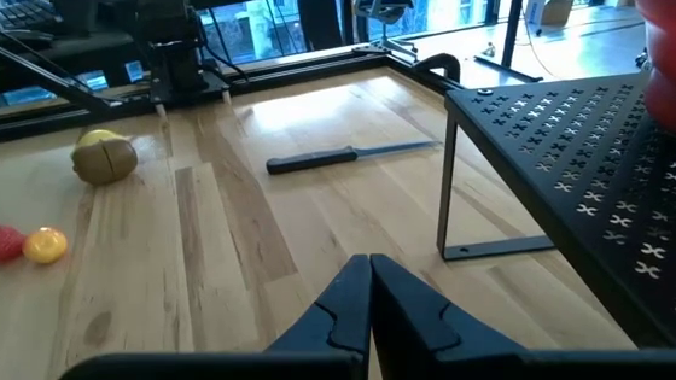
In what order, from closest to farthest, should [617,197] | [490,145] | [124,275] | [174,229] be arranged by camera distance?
1. [617,197]
2. [490,145]
3. [124,275]
4. [174,229]

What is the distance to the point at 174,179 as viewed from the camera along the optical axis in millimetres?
461

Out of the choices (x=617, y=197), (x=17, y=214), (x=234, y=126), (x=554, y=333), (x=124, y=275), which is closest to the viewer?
(x=617, y=197)

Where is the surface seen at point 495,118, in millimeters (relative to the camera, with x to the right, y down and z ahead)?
(88, -40, 219)

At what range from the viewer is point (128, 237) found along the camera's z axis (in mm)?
373

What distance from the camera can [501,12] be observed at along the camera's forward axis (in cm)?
375.4

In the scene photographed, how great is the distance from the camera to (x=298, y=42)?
3.514 metres

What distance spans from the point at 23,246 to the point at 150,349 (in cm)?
17.4

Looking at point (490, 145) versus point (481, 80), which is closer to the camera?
point (490, 145)

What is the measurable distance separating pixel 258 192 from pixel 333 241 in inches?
4.70

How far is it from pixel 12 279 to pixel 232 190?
20.8 cm

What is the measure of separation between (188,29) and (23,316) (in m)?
0.466

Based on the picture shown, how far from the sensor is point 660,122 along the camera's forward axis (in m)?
0.179

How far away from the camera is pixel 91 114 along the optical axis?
0.620m

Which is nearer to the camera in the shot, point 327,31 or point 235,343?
point 235,343

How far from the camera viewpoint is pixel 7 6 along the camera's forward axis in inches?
39.99

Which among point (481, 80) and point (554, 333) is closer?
point (554, 333)

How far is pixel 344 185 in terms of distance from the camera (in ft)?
1.393

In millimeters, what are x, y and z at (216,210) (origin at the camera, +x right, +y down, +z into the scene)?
(-124, 21, 401)

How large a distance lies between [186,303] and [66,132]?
0.465 meters

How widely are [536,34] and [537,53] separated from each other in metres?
0.476

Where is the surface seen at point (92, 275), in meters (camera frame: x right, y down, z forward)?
(-0.212, 0.074, 0.332)

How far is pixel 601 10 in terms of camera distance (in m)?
4.730
